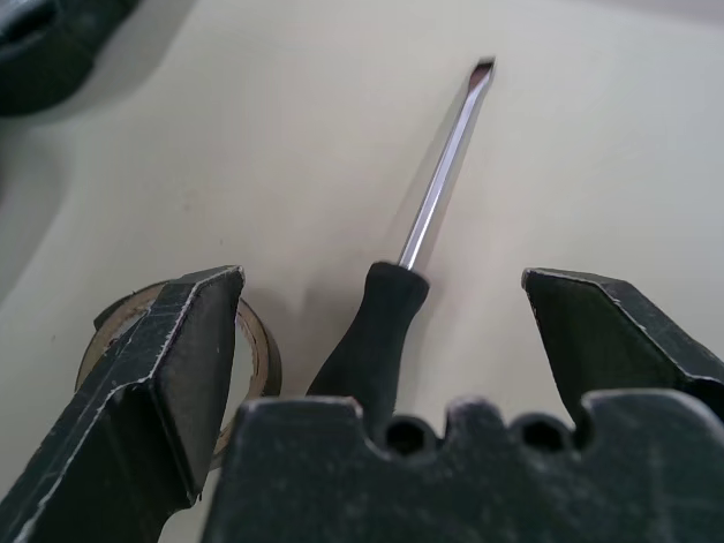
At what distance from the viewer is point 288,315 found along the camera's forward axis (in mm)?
140

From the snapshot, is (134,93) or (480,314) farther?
(134,93)

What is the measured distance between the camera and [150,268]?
146mm

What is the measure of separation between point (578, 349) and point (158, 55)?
183mm

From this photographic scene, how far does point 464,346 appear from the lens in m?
0.139

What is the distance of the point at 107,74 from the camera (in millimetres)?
174

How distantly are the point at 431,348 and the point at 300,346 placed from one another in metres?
0.040

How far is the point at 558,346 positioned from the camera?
0.092 metres

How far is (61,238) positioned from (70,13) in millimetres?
79

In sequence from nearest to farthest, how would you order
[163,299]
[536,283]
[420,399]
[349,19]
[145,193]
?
[163,299] < [536,283] < [420,399] < [145,193] < [349,19]

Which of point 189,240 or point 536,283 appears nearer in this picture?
point 536,283

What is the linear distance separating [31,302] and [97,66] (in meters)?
0.098

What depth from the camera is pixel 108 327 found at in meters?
0.119

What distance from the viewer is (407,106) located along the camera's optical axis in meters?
0.174

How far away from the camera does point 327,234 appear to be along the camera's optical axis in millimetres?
153

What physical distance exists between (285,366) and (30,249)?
0.094 metres

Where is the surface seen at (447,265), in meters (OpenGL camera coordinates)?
(0.028, 0.002, -0.149)

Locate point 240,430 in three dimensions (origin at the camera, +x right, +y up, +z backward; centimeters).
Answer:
(-1.3, -1.7, -4.9)

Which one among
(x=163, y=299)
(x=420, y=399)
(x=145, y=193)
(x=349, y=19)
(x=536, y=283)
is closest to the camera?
(x=163, y=299)

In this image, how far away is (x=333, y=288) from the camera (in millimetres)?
145

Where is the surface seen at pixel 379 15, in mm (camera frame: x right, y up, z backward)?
(8, 109, -192)

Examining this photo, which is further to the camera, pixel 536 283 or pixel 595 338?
pixel 536 283

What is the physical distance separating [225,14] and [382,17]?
66 mm
